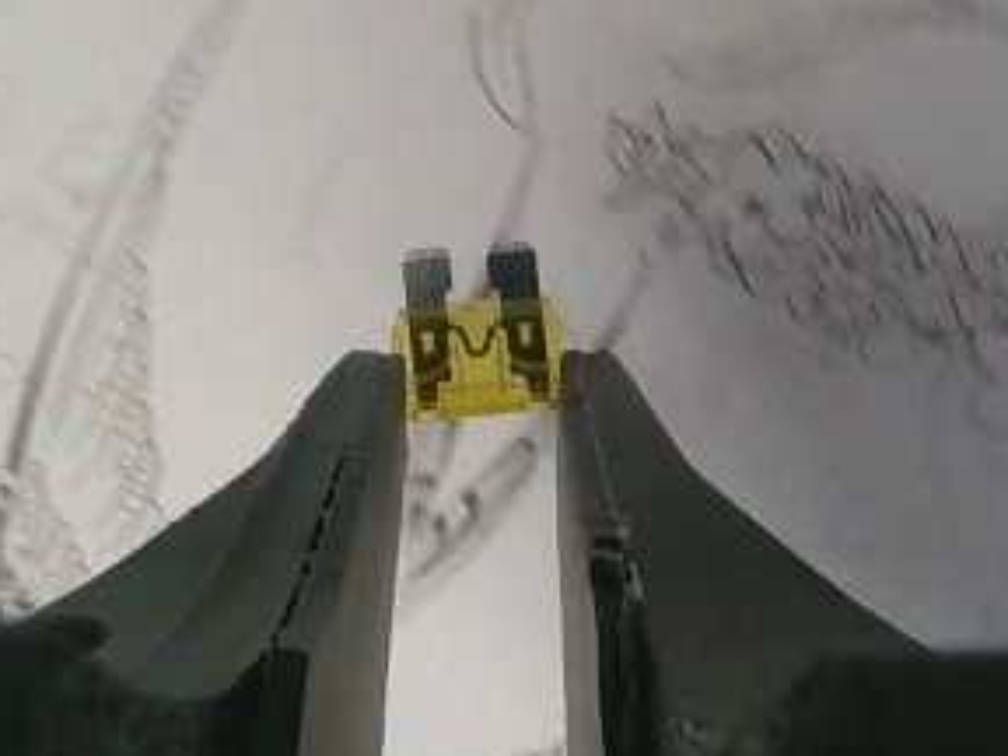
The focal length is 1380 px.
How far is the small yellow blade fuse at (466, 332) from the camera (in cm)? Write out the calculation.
Real size ≈ 1.7 cm
Edges: (396, 336), (557, 328)
Size in the image = √((557 − 396)² + (336 − 328)²) = 161 px
Distance = focal length × real size / size in the image = 1380 × 1.7 / 161 = 14.6 cm
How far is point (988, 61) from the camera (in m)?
0.21
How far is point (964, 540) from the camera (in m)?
0.22
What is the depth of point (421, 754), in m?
0.22
